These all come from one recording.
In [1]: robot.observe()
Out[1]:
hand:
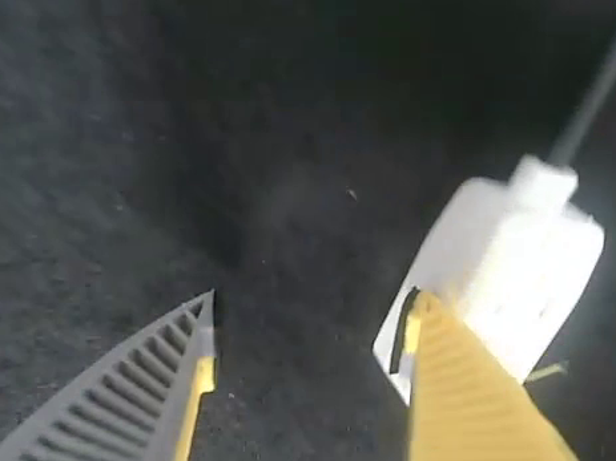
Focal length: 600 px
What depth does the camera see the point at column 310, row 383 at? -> Looking through the camera, the point at column 310, row 383 is about 0.150 metres away.
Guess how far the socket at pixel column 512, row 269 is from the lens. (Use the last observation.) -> The socket at pixel column 512, row 269 appears at a camera distance of 0.127 metres.
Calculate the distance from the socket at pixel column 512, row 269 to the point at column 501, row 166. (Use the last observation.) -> Straight-line distance, the socket at pixel column 512, row 269 to the point at column 501, row 166: 0.023 metres.
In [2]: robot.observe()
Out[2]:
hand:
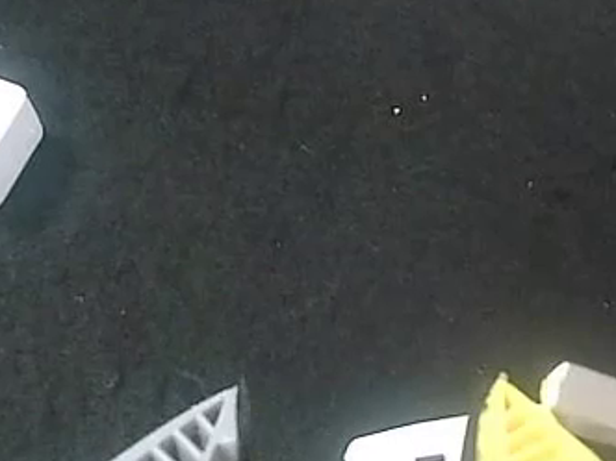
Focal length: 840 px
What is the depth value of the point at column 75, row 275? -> From the lens, the point at column 75, row 275 is about 0.211 metres away.
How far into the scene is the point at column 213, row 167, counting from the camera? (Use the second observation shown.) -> The point at column 213, row 167 lies at roughly 0.228 metres from the camera.
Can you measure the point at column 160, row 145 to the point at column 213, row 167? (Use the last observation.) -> A string stretched from the point at column 160, row 145 to the point at column 213, row 167 would measure 0.016 metres.
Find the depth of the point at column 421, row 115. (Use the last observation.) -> The point at column 421, row 115 appears at a camera distance of 0.239 metres.
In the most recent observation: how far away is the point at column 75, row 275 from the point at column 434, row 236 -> In the real scene, the point at column 434, row 236 and the point at column 75, row 275 are separated by 0.092 metres, point to point.
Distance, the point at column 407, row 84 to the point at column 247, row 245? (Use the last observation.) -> The real-world distance between the point at column 407, row 84 and the point at column 247, row 245 is approximately 0.069 metres.
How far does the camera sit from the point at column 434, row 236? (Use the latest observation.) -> Measured from the camera, the point at column 434, row 236 is 0.221 metres away.
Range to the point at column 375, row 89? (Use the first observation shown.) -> The camera's distance to the point at column 375, row 89 comes out to 0.102 metres.
